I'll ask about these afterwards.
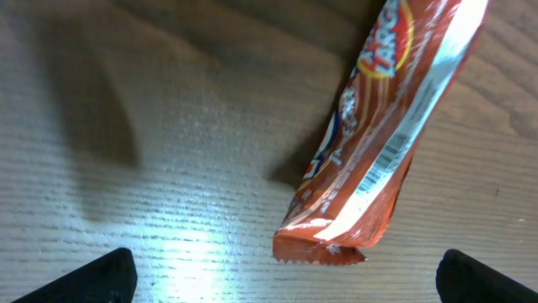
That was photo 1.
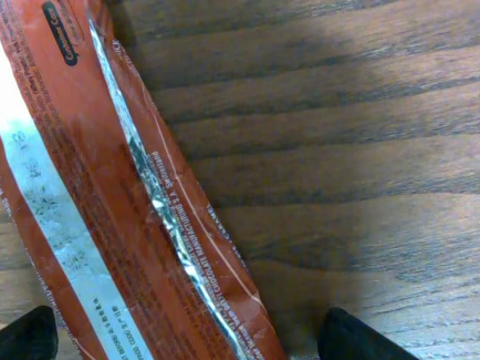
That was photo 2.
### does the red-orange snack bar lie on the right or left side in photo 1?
Right

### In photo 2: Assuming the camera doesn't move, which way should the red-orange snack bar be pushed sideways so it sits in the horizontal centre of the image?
Right

